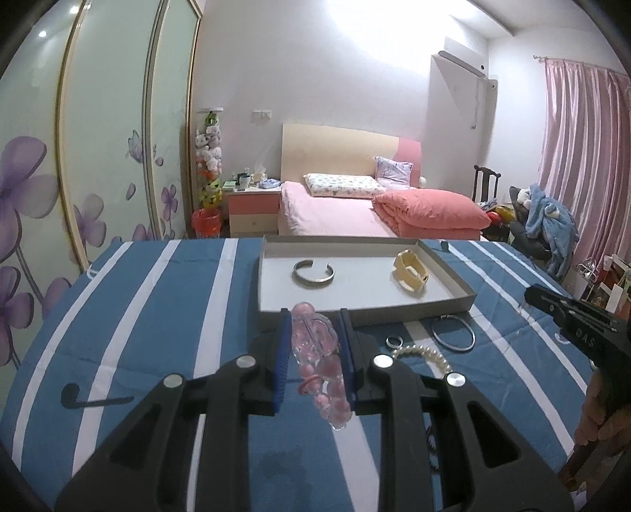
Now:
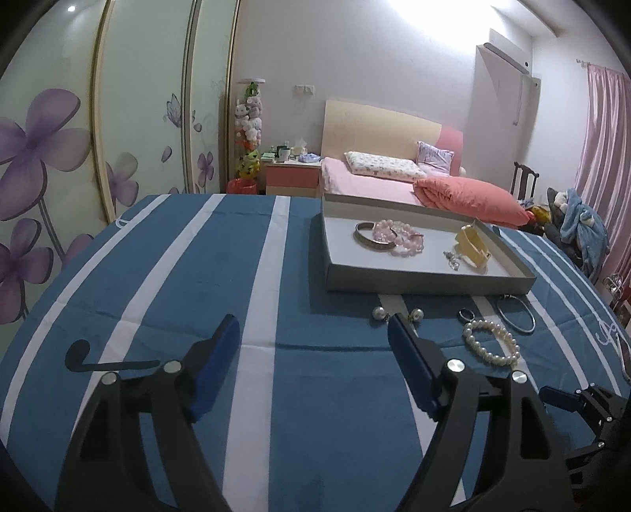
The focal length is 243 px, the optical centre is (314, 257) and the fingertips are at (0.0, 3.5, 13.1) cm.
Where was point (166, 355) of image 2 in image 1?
[139, 391]
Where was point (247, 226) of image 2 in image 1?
[198, 272]
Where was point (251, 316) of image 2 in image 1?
[200, 356]
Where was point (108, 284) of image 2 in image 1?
[86, 333]
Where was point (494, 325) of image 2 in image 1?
[424, 348]
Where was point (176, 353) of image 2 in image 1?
[146, 389]
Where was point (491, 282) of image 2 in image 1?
[421, 307]
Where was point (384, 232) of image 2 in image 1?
[322, 268]
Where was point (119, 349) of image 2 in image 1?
[103, 388]
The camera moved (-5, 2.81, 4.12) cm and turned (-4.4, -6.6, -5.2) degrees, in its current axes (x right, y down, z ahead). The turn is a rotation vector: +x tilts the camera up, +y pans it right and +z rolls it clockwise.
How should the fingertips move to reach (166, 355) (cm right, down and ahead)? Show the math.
Same point in image 1: (139, 391)
Lens distortion: too large to triangulate
Estimated depth ≈ 16.0 cm
Right of the camera ≈ -12.2 cm
Down from the camera ≈ 8.1 cm
From the fingertips = (right, down, depth) - fingertips = (-12.2, 8.1, 16.0) - (0.0, 3.5, 13.1) = (-12.2, 4.6, 2.9) cm
Between the fingers? no
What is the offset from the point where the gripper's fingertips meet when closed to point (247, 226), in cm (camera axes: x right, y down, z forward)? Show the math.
Same point in image 1: (198, 272)
Lens distortion: too large to triangulate
Estimated depth ≈ 34.9 cm
Right of the camera ≈ -10.0 cm
Down from the camera ≈ -4.6 cm
From the fingertips = (right, down, depth) - fingertips = (-10.0, -4.6, 34.9) - (0.0, 3.5, 13.1) = (-10.0, -8.1, 21.8) cm
Between the fingers? no
